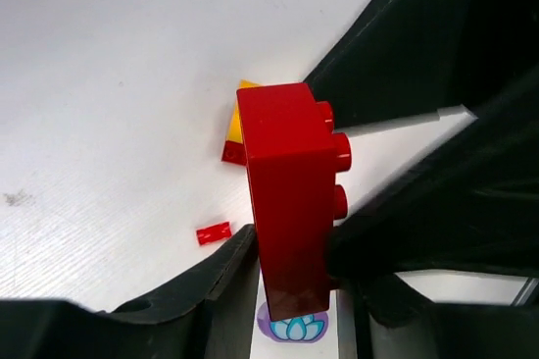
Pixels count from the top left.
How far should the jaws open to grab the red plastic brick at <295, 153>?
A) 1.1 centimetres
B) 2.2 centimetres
B) 2.2 centimetres
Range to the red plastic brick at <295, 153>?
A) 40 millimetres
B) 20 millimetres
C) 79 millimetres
C) 79 millimetres
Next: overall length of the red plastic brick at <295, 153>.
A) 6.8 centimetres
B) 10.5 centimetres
A) 6.8 centimetres
